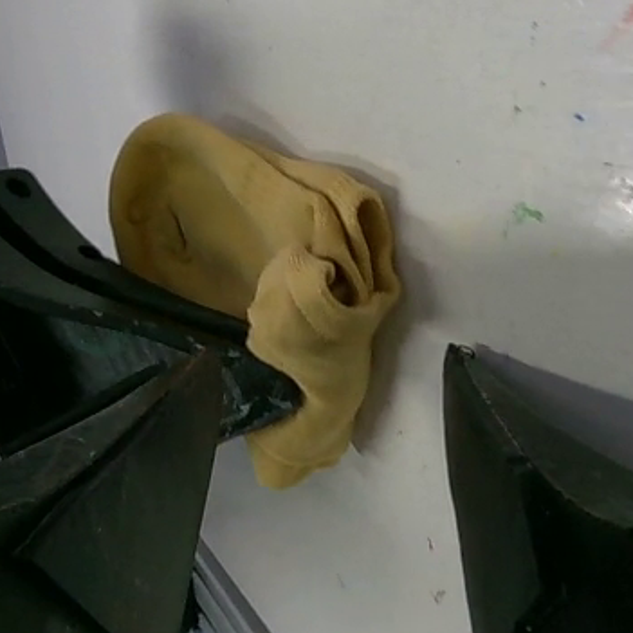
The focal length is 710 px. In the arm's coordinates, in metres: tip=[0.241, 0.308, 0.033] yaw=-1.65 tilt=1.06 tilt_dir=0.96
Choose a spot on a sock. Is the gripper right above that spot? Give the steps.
Sock: at (271, 238)
Where the gripper would land: (419, 340)
Error right in the picture ≈ -0.048 m
Error up in the picture ≈ 0.012 m
Picture right, in the arm's axes = (cos(yaw), sin(yaw)) = (cos(-1.65), sin(-1.65)) = (-0.079, -0.997)
Picture up, in the arm's axes = (-sin(yaw), cos(yaw)) = (0.997, -0.079)
Move = error right × picture right + error up × picture up = -0.048 × (-0.079, -0.997) + 0.012 × (0.997, -0.079) = (0.016, 0.047) m
Goal = tip + move = (0.241, 0.308) + (0.016, 0.047) = (0.257, 0.355) m
Distance to move = √(0.016² + 0.047²) = 0.050 m
Lined up (within 0.02 m)? 0.050 ≥ 0.02, so no
